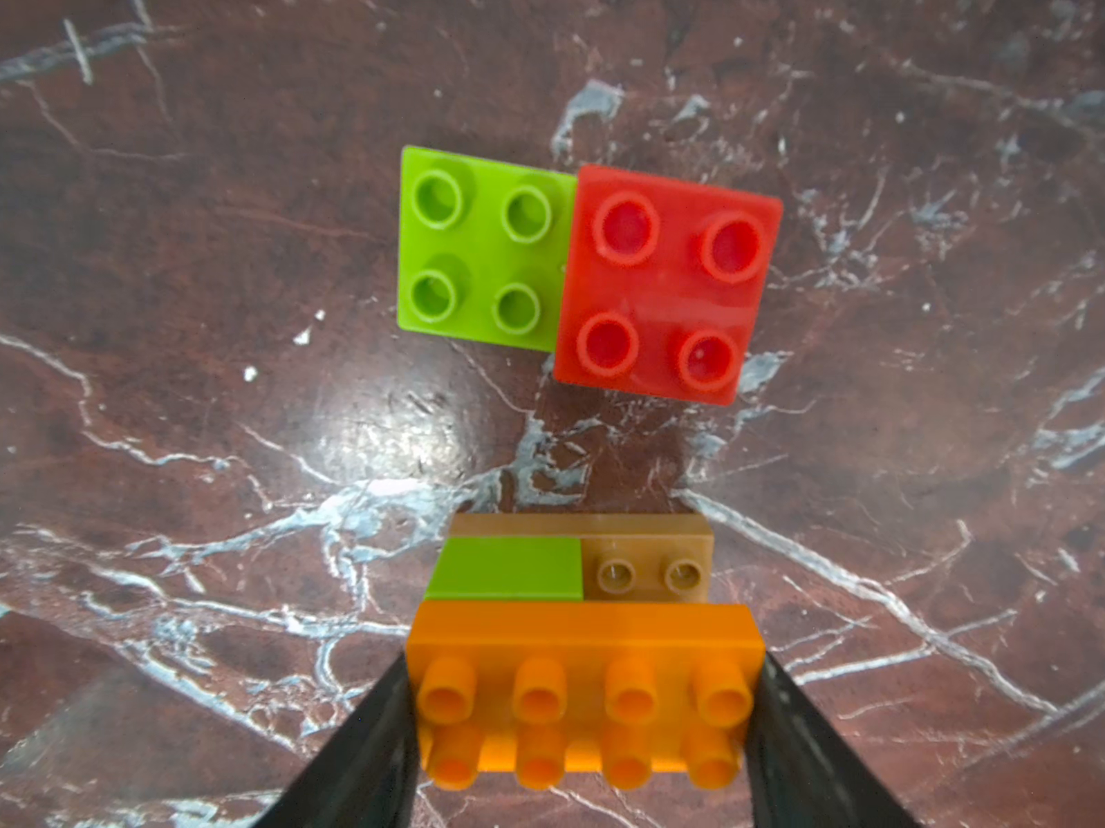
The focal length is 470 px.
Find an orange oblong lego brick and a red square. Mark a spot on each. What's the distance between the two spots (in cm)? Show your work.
Orange oblong lego brick: pixel (611, 688), depth ≈ 7.8 cm
Red square: pixel (671, 242), depth ≈ 7.2 cm
Difference in the image plane ≈ 6.8 cm
Depth difference = 7.8 − 7.2 = 0.6 cm
Straight-line distance = √(difference in the image plane² + depth difference²) = √(6.8² + 0.6²) = 6.8 cm
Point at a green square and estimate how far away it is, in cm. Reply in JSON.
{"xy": [487, 215], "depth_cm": 8.7}
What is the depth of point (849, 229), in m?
0.100
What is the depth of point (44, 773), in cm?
14.2
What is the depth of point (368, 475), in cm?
11.5
